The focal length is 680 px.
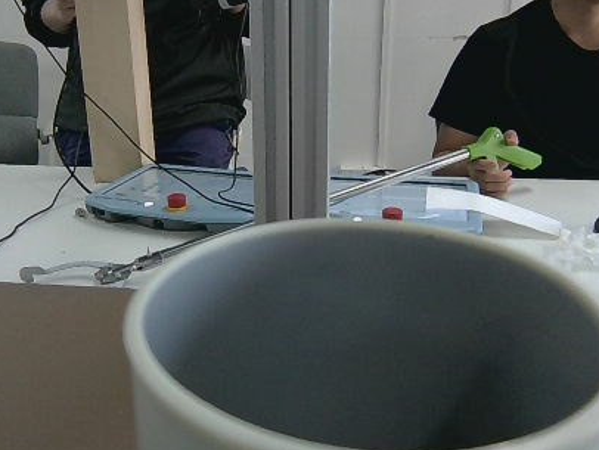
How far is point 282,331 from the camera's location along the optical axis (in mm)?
155

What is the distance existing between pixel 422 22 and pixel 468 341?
2.330 m

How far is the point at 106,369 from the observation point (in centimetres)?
51.4

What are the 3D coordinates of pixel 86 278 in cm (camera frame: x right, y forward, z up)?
(-27.4, 87.1, -6.8)

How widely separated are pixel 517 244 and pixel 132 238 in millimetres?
552

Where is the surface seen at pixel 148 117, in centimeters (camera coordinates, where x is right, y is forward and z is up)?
(-28.4, 126.7, 20.3)

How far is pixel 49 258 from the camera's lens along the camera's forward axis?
0.939 m

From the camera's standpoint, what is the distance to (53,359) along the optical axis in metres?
0.526

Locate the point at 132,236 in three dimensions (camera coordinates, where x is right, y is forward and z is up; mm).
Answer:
(-249, 1008, -17)

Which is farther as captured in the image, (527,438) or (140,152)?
(140,152)

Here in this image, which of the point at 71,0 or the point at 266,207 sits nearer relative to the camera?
the point at 266,207

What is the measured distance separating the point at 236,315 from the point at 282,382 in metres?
0.021

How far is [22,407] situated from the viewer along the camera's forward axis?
1.543 feet

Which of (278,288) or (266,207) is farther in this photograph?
(266,207)

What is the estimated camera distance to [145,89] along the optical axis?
1235 millimetres

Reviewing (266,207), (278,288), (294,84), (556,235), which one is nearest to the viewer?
(278,288)

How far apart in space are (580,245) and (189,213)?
541mm

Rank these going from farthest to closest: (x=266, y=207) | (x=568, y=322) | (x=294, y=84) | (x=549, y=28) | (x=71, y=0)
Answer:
(x=549, y=28)
(x=71, y=0)
(x=266, y=207)
(x=294, y=84)
(x=568, y=322)

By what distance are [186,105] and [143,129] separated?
24.3cm

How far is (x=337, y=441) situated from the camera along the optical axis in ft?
0.535

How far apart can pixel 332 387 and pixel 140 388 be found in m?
0.064

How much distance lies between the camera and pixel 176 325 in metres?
0.135

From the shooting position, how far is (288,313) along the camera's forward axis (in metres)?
0.155
